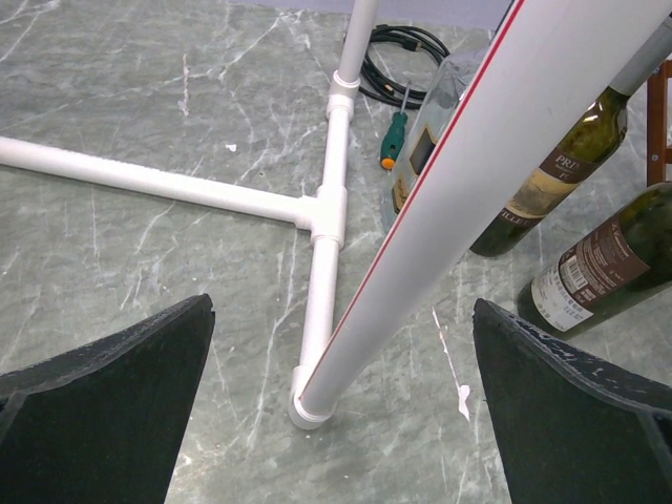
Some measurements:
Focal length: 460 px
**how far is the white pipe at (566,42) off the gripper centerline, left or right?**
Close to 4.4 centimeters right.

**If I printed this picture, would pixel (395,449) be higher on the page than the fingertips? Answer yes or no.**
No.

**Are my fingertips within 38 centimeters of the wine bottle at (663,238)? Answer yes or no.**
yes

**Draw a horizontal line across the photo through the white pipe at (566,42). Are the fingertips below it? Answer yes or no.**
Yes.

